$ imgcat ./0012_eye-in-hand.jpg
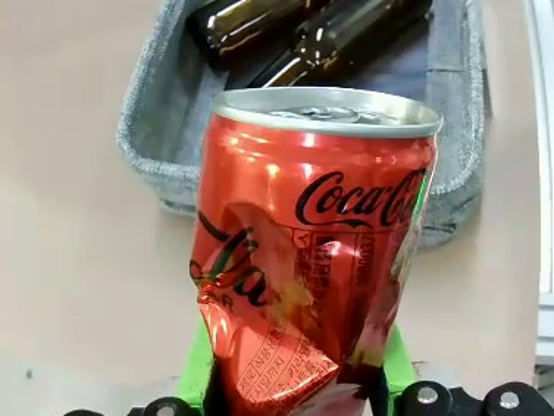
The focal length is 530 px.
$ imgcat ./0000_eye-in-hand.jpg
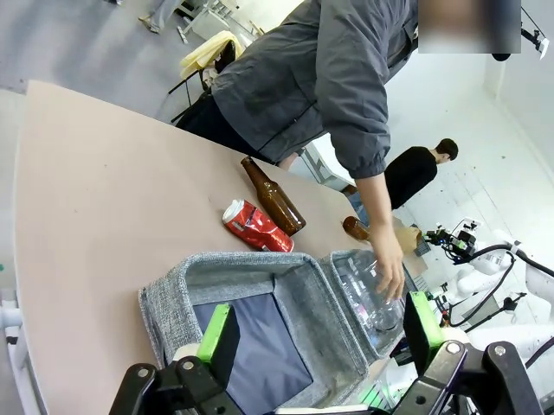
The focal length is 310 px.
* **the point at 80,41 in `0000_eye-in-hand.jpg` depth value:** 184.6 centimeters
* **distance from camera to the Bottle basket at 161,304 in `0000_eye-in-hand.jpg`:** 27.6 centimeters
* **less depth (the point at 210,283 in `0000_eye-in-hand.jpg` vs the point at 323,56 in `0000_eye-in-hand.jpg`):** The point at 210,283 in `0000_eye-in-hand.jpg`
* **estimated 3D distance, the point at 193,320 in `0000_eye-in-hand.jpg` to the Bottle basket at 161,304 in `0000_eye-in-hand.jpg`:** 5.0 centimeters
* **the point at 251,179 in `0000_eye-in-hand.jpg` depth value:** 65.8 centimeters
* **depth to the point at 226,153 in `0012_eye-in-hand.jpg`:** 10.2 centimeters
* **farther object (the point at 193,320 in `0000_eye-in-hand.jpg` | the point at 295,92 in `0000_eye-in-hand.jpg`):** The point at 295,92 in `0000_eye-in-hand.jpg`
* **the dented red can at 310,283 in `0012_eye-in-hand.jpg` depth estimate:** 10.3 centimeters
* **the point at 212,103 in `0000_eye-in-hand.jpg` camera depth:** 74.3 centimeters
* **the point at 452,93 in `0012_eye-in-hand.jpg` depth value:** 37.4 centimeters
